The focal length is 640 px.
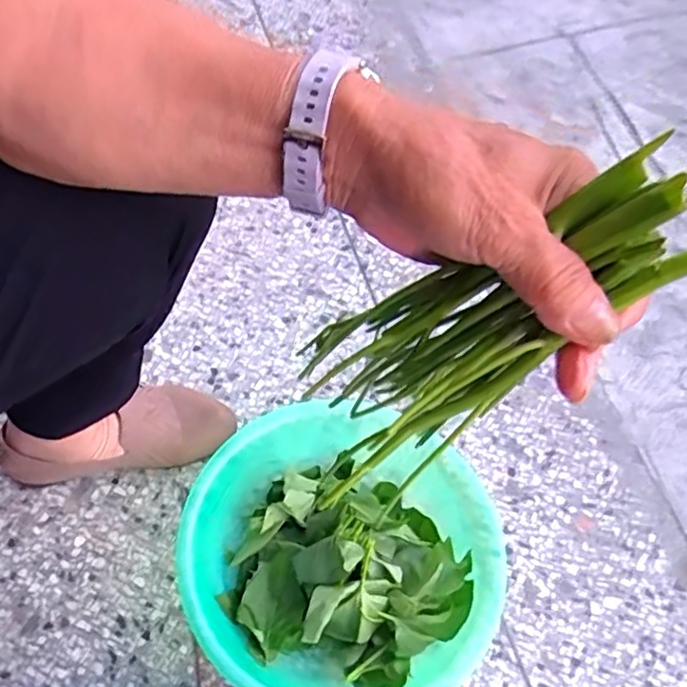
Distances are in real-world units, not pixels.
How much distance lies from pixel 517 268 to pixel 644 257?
0.045 meters

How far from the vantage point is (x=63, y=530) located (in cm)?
62.7

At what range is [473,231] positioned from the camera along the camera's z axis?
0.858ft

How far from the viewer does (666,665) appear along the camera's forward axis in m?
0.630

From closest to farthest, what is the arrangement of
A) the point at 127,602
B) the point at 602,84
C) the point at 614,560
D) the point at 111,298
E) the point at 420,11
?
the point at 111,298
the point at 127,602
the point at 614,560
the point at 602,84
the point at 420,11

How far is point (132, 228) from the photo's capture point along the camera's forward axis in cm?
37.2

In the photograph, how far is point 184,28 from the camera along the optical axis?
0.283 meters

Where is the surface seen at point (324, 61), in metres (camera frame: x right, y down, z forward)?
(-0.009, -0.115, 0.281)

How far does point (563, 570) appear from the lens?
664 mm

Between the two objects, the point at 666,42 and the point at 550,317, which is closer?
the point at 550,317

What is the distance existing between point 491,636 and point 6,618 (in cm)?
48.2

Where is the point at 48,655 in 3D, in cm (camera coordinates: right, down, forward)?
(-28.7, 30.3, 56.7)

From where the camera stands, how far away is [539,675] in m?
0.614

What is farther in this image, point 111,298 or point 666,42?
point 666,42

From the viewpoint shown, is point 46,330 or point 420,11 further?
point 420,11

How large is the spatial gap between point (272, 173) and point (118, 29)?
0.089 m

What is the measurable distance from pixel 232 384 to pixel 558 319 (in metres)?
0.506

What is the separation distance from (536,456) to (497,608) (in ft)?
0.563

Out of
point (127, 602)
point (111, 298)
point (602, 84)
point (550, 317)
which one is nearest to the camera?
point (550, 317)

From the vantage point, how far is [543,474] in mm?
714

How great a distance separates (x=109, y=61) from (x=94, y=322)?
0.547ft

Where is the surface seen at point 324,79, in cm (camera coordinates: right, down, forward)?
(-0.9, -10.6, 27.6)

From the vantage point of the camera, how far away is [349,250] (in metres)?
0.820
